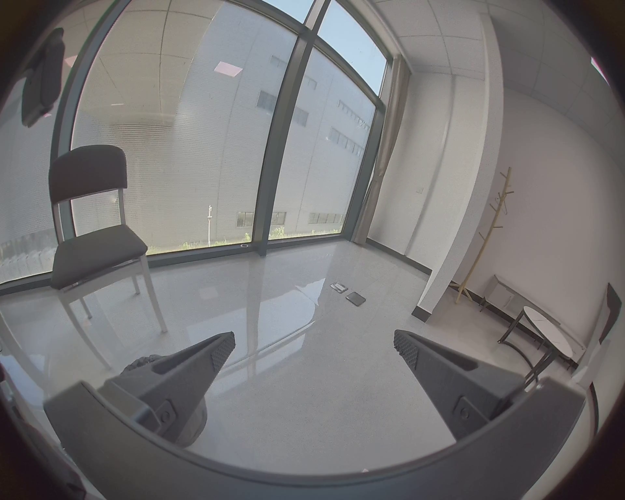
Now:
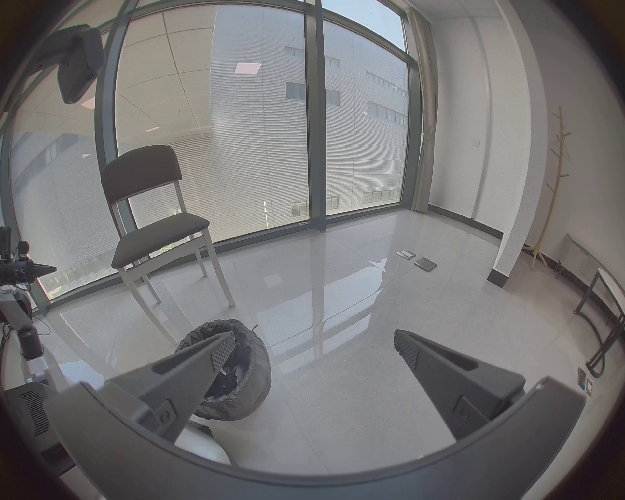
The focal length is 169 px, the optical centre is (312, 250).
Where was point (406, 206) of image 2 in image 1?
[346, 237]
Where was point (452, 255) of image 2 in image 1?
[381, 290]
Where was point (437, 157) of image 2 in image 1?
[381, 197]
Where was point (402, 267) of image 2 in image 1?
[334, 300]
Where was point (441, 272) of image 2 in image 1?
[370, 306]
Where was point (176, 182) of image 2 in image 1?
[120, 189]
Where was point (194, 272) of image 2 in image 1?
[126, 286]
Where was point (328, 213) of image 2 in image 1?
[271, 237]
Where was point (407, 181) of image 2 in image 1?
[350, 214]
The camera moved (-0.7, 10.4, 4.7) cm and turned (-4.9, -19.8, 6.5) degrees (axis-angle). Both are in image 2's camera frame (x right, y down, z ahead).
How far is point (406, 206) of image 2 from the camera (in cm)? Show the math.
Match in image 1: (346, 237)
Lens distortion: too large to triangulate
Estimated depth ≈ 218.0 cm
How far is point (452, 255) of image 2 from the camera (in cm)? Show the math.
Match in image 1: (381, 290)
Lens distortion: too large to triangulate
Estimated depth ≈ 111.0 cm
